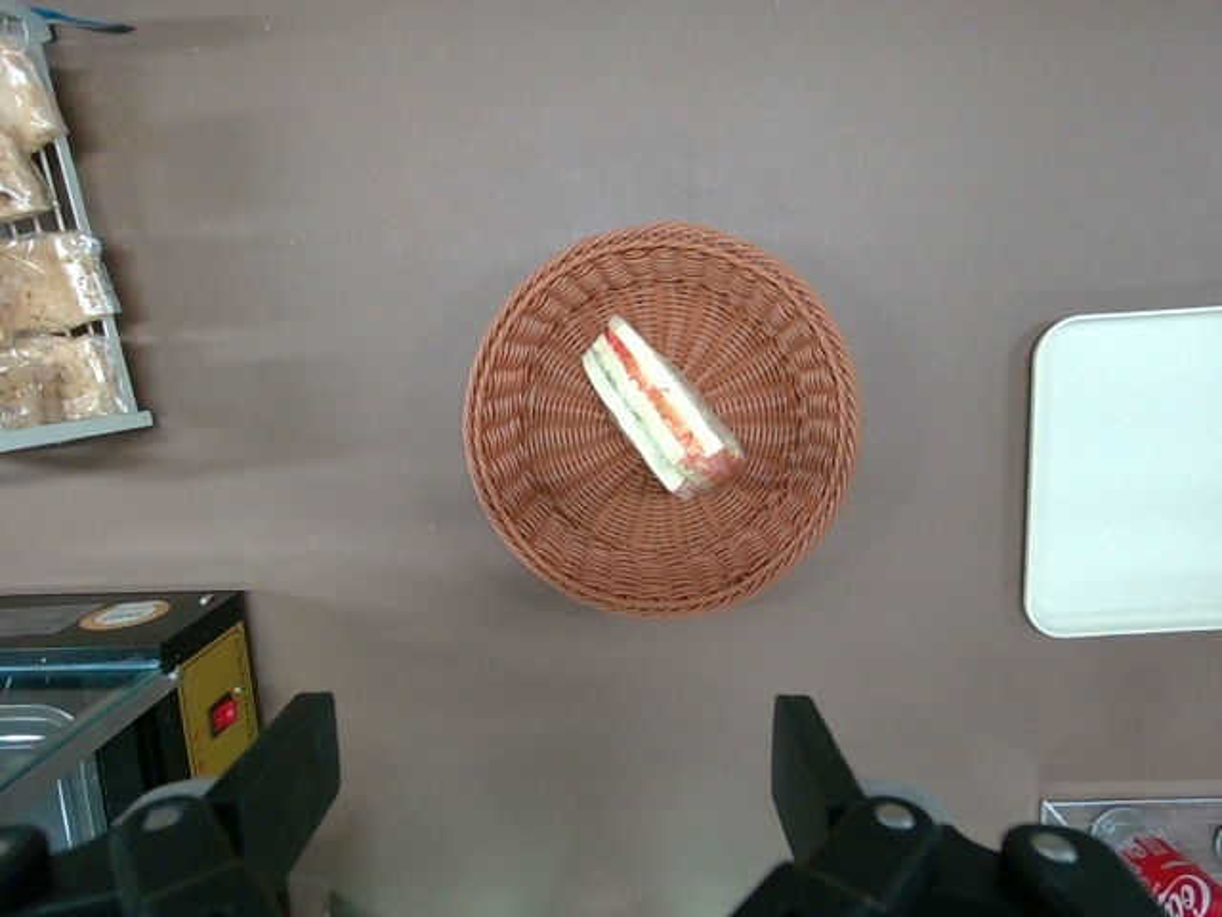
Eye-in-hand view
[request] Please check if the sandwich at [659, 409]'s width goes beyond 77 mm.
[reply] nope
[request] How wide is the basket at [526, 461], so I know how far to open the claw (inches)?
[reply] 11.4
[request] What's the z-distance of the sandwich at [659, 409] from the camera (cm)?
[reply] 49.7
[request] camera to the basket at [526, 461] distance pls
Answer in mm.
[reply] 596
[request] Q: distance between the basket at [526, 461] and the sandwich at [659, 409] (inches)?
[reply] 5.7
